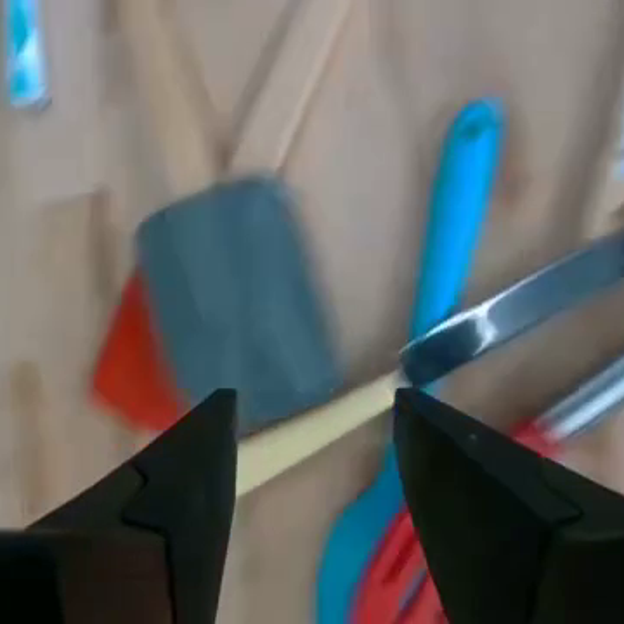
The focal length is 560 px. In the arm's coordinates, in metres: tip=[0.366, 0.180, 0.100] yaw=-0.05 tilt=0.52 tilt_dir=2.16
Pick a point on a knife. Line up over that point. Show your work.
Knife: pixel (557, 297)
Where the gripper would land: (390, 378)
Error right in the picture ≈ 0.056 m
Error up in the picture ≈ 0.028 m
Picture right, in the arm's axes = (cos(yaw), sin(yaw)) = (cos(-0.05), sin(-0.05)) = (0.999, -0.050)
Picture up, in the arm's axes = (-sin(yaw), cos(yaw)) = (0.050, 0.999)
Move = error right × picture right + error up × picture up = 0.056 × (0.999, -0.050) + 0.028 × (0.050, 0.999) = (0.057, 0.025) m
Target = tip + move = (0.366, 0.180) + (0.057, 0.025) = (0.423, 0.205) m
Length of the move = √(0.057² + 0.025²) = 0.062 m
Lined up already (within 0.02 m)? 0.062 ≥ 0.02, so no
